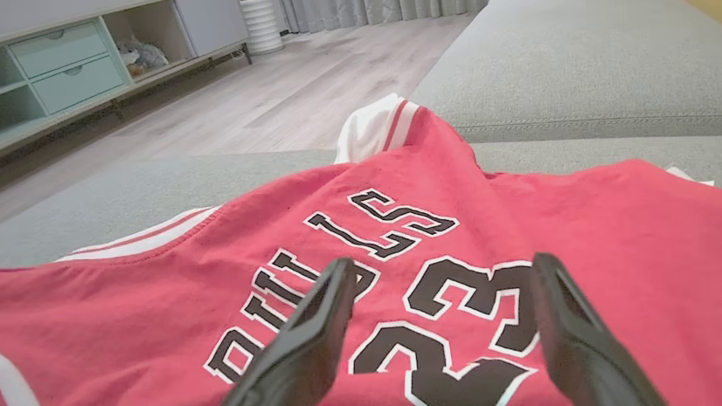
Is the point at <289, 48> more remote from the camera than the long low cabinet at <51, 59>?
Yes.
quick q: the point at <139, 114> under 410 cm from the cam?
Yes.
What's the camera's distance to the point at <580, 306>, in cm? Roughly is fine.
About 8 cm.
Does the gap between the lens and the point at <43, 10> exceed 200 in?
No.
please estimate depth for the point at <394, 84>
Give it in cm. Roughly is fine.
About 204 cm.
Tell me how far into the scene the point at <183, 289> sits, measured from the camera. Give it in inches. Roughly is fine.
About 10 in.
